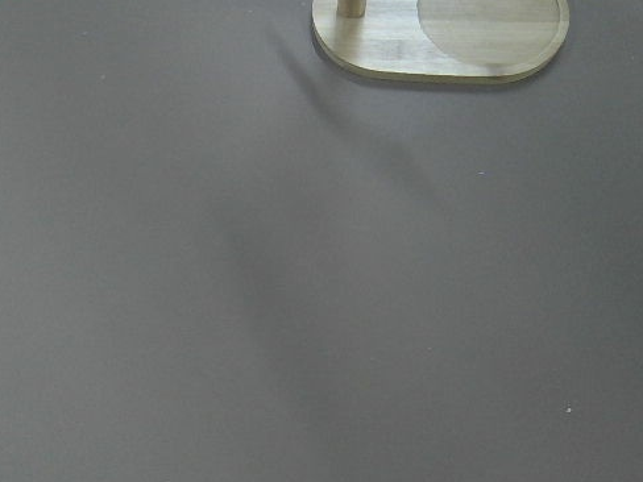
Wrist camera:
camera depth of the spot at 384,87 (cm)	52
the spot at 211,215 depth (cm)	48
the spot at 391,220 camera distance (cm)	48
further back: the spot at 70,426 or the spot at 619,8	spot at 619,8
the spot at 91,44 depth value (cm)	54
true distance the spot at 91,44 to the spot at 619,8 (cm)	46
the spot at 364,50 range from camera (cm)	53
